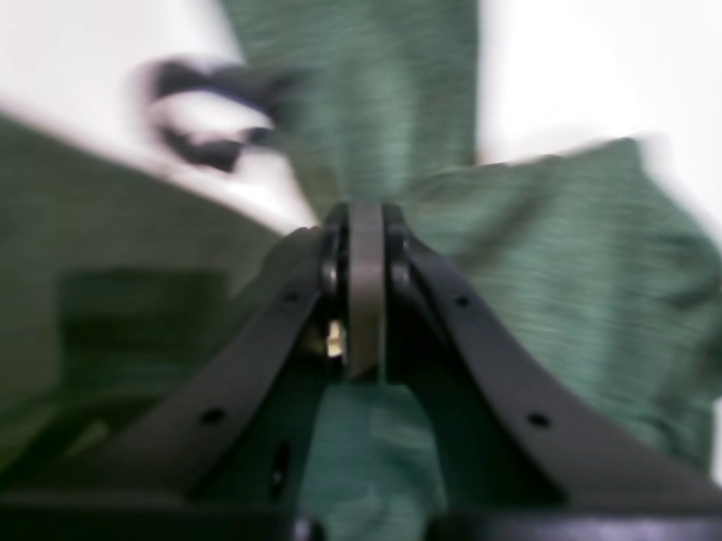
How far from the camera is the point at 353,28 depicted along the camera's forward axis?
153mm

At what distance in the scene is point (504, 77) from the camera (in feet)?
0.576

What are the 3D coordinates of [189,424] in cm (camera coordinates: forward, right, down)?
(5.6, -2.3, 2.1)

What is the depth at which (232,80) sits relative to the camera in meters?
0.136

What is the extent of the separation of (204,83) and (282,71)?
0.026 meters

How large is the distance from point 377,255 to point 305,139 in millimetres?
66

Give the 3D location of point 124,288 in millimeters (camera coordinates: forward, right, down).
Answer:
(120, -68, 5)

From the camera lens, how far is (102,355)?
119 millimetres

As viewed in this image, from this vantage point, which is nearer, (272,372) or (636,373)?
(272,372)

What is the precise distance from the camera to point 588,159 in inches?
7.19

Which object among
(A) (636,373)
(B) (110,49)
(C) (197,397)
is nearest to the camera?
(C) (197,397)

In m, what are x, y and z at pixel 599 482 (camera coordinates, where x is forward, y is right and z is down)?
(0.046, 0.027, 0.024)

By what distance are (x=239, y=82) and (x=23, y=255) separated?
0.265 feet

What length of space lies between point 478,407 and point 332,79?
12.7 cm

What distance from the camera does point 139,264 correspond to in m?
0.121

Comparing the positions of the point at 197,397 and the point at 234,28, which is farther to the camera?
the point at 234,28

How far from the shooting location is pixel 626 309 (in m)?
0.184

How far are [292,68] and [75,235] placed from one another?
0.285 feet

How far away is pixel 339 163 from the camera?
143 millimetres

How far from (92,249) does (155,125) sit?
0.137 feet

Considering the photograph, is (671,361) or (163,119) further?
(671,361)

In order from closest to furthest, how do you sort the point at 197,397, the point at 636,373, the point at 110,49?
1. the point at 197,397
2. the point at 110,49
3. the point at 636,373

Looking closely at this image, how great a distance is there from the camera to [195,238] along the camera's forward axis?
12.5 centimetres
